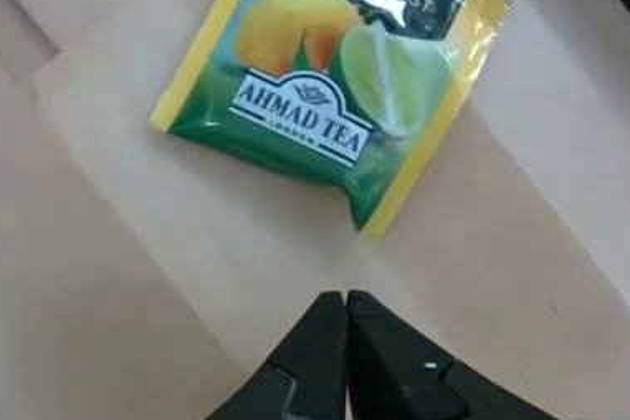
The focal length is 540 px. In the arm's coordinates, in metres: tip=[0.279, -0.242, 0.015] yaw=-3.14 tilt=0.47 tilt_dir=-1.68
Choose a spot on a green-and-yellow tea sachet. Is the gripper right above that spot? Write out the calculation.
Green-and-yellow tea sachet: pixel (331, 76)
Spot straight below the gripper: (341, 318)
Error right in the image ≈ -0.003 m
Error up in the image ≈ 0.058 m
Image right, in the arm's axes = (cos(yaw), sin(yaw)) = (cos(-3.14), sin(-3.14)) = (-1.000, -0.002)
Image up, in the arm's axes = (-sin(yaw), cos(yaw)) = (0.002, -1.000)
Move = error right * image right + error up * image up = -0.003 * (-1.000, -0.002) + 0.058 * (0.002, -1.000) = (0.003, -0.058) m
Goal = tip + move = (0.279, -0.242) + (0.003, -0.058) = (0.282, -0.300) m
Distance to move = sqrt(0.003^2 + (-0.058)^2) = 0.058 m
Lined up (within 0.02 m)? 0.058 >= 0.02, so no
